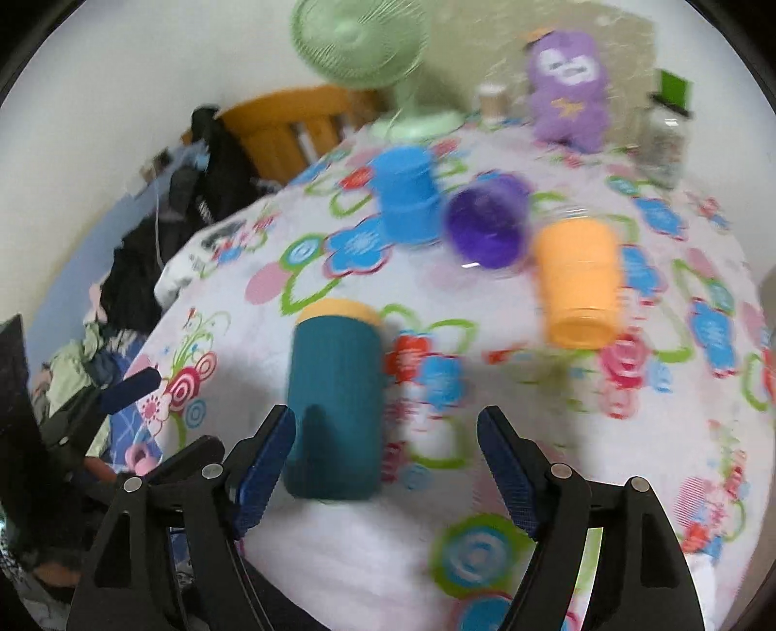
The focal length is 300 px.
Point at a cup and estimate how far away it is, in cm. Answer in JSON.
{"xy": [334, 403], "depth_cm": 14.2}
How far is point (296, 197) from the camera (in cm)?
39.2
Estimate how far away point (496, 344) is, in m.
0.201
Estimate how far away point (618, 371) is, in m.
0.164
